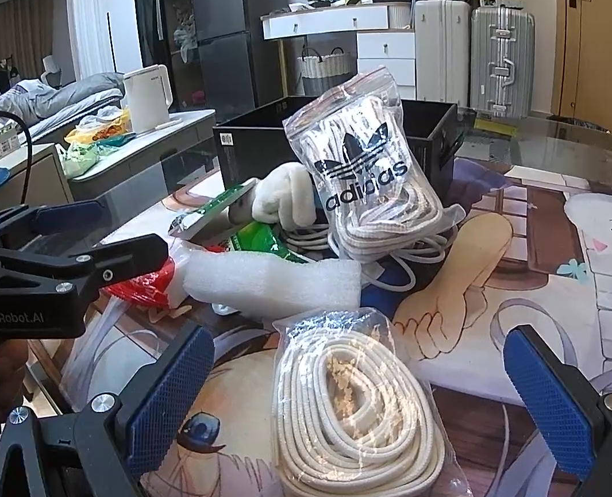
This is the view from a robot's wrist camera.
* **camera proximity pixel x=354, y=46 vs pixel x=495, y=40:** pixel x=495, y=40
* **camera depth of pixel x=510, y=314 (centimetres):** 16.7
* **depth at pixel x=221, y=217 (centimetres):** 24.4
* **pixel x=380, y=105 depth from viewpoint (centimetres):** 18.7
